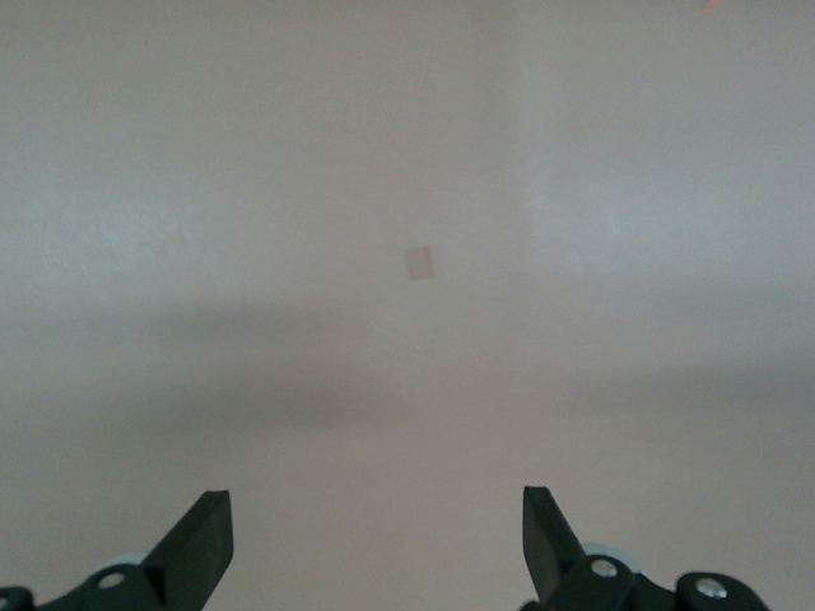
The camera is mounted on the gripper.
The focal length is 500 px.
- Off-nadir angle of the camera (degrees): 6
